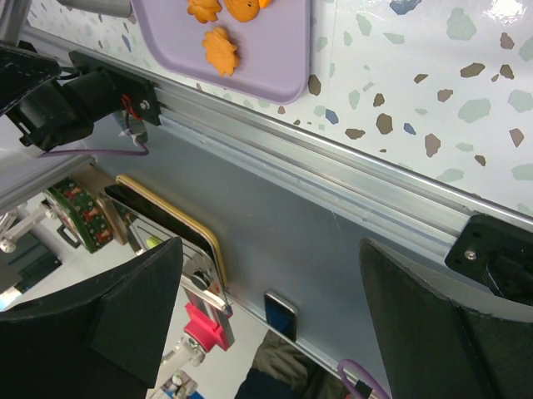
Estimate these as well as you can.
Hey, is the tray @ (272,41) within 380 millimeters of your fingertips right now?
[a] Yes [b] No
[a] Yes

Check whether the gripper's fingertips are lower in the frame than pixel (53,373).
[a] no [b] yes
[a] no

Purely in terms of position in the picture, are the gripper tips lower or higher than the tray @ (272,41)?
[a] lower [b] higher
[a] lower

